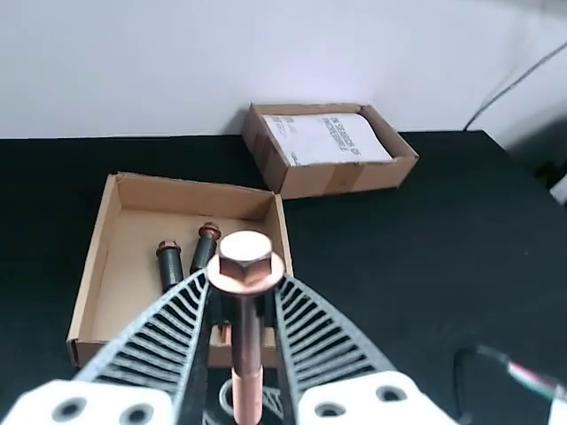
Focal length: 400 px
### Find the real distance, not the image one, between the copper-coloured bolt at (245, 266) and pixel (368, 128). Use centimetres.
43.4 cm

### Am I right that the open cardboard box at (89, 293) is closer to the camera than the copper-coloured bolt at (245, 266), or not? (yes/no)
no

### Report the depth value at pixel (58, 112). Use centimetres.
39.4 cm

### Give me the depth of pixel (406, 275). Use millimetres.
414 mm

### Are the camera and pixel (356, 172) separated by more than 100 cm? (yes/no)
no

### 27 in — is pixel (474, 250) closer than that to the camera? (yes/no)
yes

